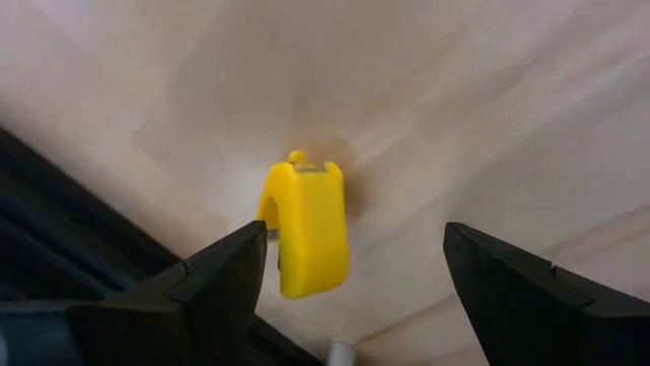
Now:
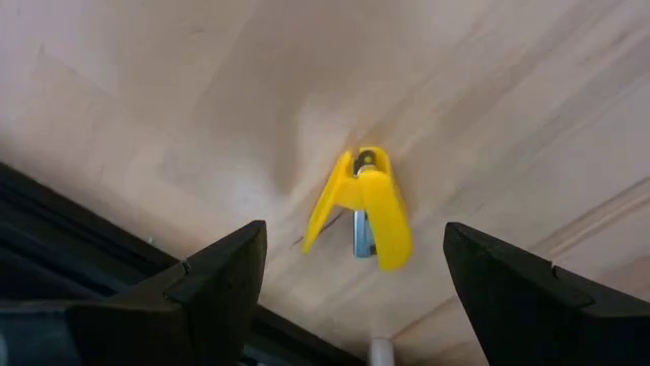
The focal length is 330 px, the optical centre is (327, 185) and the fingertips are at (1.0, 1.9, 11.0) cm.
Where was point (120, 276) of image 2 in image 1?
[90, 245]
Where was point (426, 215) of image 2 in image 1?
[396, 222]
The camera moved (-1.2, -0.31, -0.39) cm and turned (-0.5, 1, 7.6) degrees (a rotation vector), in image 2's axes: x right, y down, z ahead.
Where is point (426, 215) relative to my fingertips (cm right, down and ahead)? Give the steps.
Match in image 1: (396, 222)
Lens distortion: small
Corrected for the turn = (396, 222) rotated by (0.5, -1, -7.6) degrees = (394, 210)
Parallax in x = 394 − 426 = -32 px
Pixels from centre = 394 − 327 = 67 px
Depth = (focal length × move right − pixels from centre × move ahead) / parallax = (330 × (-1.2) − 67 × (-0.39)) / (-32) = (-396 − (-26.13)) / (-32) = -369.87 / (-32) = 11.6 cm
Right of the camera = (x − centre x) × depth / focal length = (426 − 327) × 11.6 / 330 = 3.5 cm
Down from the camera = (y − centre y) × depth / focal length = (215 − 185) × 11.6 / 330 = 1.1 cm
Offset = (right, down, depth) − fingertips = (3.5, 1.1, 11.6) − (1.0, 1.9, 11.0) = (2.5, -0.8, 0.6) cm
Would closing now pinch that exact spot? maybe
